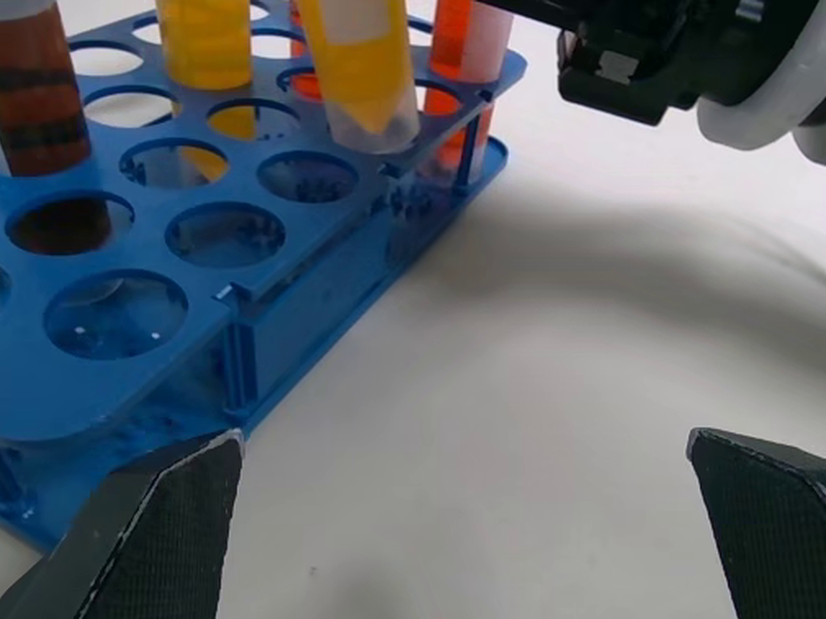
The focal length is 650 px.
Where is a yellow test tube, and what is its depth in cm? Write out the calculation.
Pixel: (359, 36)
Endpoints: (320, 79), (411, 68)
Span in the image = √((411 − 320)² + (79 − 68)²) = 92 px
Actual span ≈ 2.6 cm
Distance = focal length × actual span ÷ span in the image = 650 × 2.6 ÷ 92 = 18.4 cm
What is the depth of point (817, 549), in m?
0.071
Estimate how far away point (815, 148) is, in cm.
17.7
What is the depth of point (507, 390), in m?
0.192
